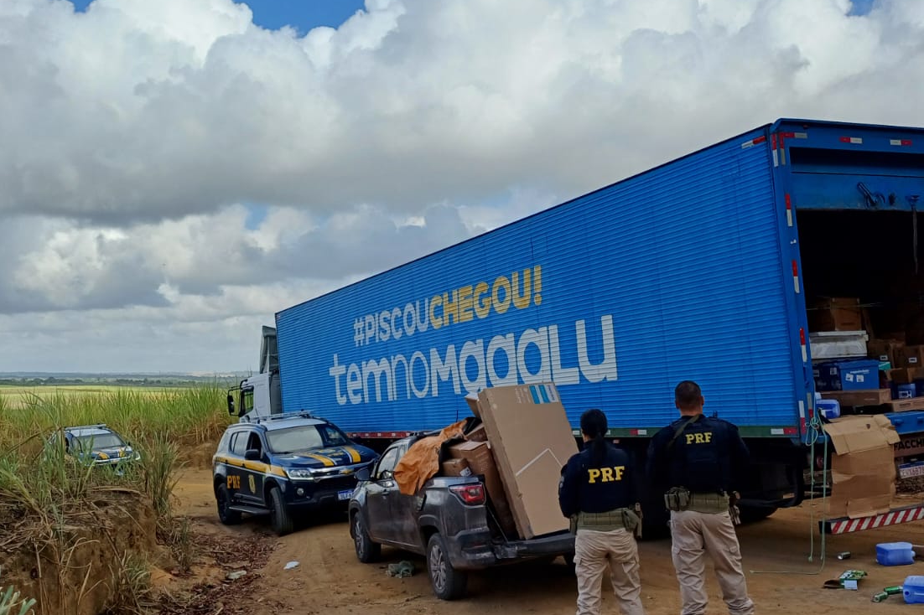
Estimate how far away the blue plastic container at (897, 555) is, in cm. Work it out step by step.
Edge pixels: (875, 555), (915, 553)
Real size: about 38.0 cm
Size in the image = sqrt((915 - 875)^2 + (555 - 553)^2) = 40 px
Focal length: about 970 px
Depth = focal length * real size / size in the image = 970 * 38.0 / 40 = 921.5 cm
